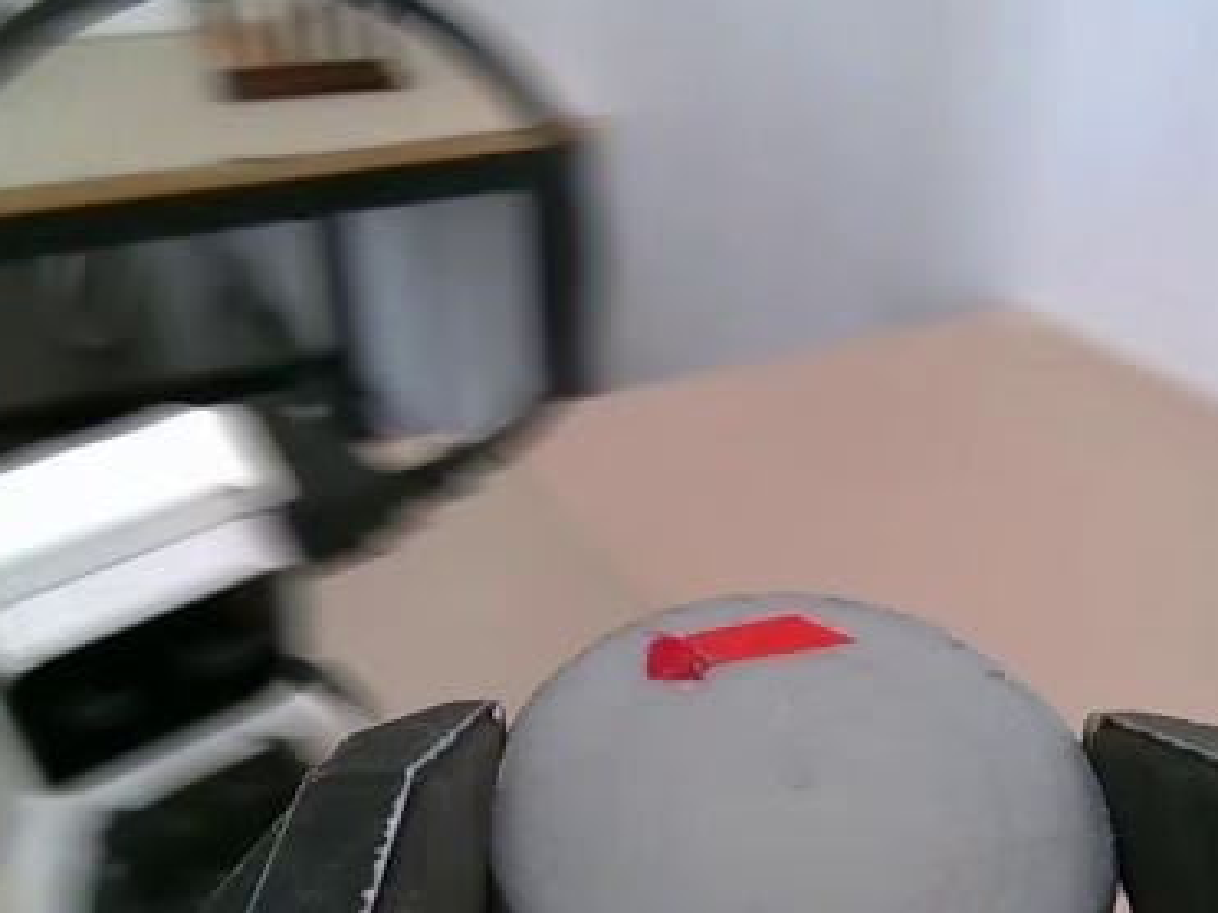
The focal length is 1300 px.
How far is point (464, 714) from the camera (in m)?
0.098
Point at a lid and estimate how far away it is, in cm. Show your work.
Position in the image: (799, 858)
Edges: (497, 871), (1114, 871)
Apparent span = 1114 - 497 = 617 px
Physical span ≈ 4.5 cm
Depth = focal length · physical span / apparent span = 1300 · 4.5 / 617 = 9.5 cm
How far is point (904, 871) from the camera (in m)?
0.091
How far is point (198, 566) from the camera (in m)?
0.164
